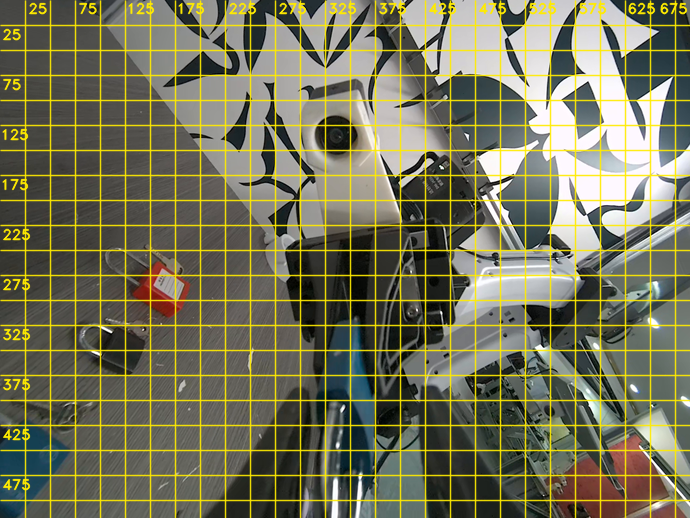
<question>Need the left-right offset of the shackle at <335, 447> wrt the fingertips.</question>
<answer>0.6 cm left</answer>
